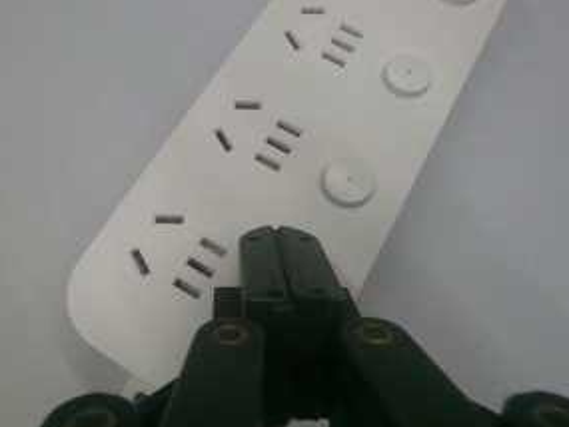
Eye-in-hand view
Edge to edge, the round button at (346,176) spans 0.014 meters.
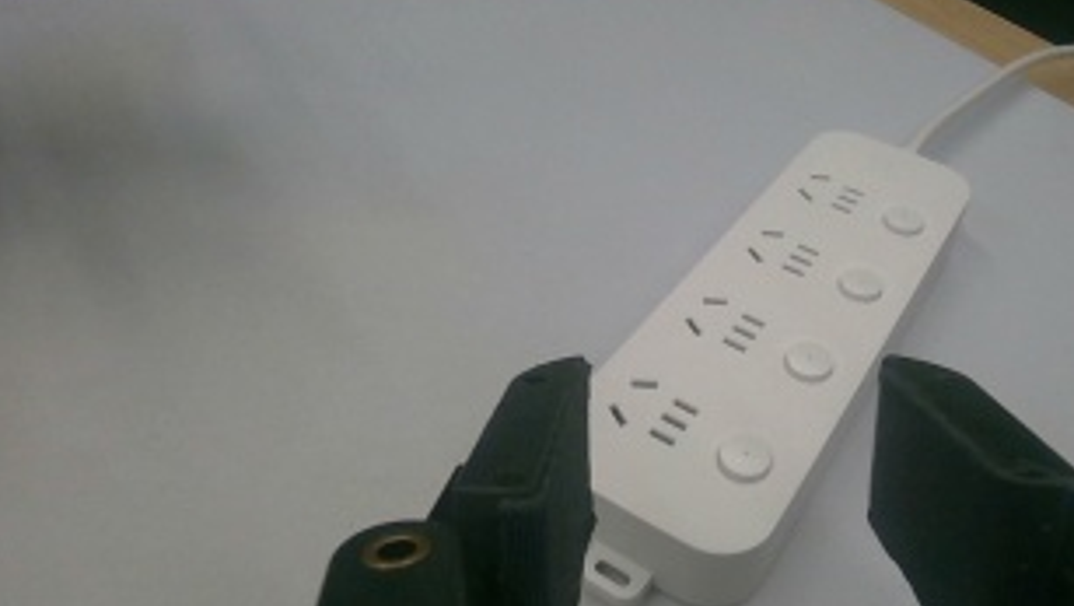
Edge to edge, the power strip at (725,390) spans 0.066 meters.
